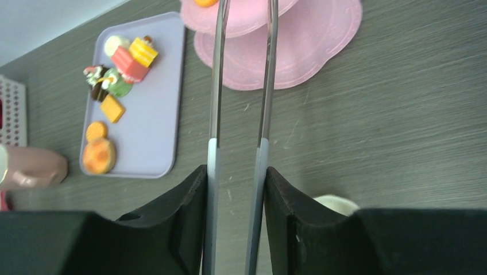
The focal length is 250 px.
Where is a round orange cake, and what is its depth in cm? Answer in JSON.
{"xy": [99, 153], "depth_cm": 43.6}
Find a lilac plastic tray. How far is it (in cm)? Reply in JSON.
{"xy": [142, 134], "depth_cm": 45.1}
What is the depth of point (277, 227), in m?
0.091
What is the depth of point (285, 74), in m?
0.361
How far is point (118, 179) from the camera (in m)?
0.460
